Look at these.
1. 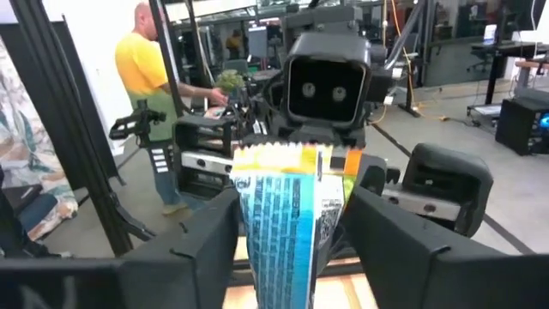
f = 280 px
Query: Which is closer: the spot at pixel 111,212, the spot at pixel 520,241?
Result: The spot at pixel 111,212.
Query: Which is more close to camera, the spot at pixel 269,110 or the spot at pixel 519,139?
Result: The spot at pixel 269,110.
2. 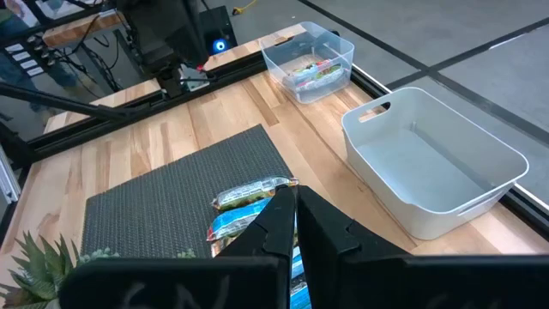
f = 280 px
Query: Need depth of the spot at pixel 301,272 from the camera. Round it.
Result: Roughly 0.3 m.
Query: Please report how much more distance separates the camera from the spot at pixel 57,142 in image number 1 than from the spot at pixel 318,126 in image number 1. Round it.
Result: Roughly 2.7 m.
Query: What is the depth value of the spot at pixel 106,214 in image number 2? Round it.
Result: Roughly 0.5 m.
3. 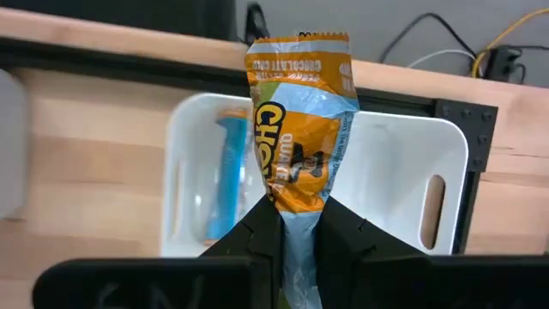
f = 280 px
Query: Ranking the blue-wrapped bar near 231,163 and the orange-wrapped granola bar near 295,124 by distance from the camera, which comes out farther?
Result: The blue-wrapped bar.
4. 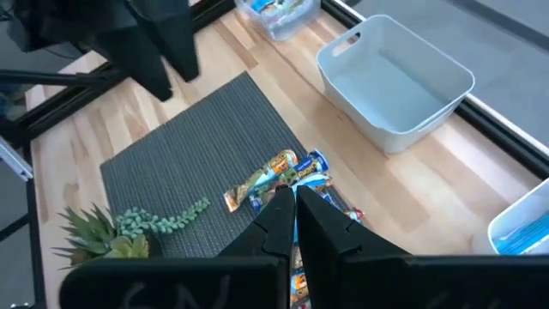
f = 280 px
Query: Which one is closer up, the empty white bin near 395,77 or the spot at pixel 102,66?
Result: The empty white bin near 395,77.
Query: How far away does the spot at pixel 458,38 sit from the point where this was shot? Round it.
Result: Roughly 1.5 m.
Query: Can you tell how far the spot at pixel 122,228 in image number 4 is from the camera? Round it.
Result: Roughly 0.4 m.
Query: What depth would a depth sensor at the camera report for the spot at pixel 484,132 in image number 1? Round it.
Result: Roughly 3.5 m.
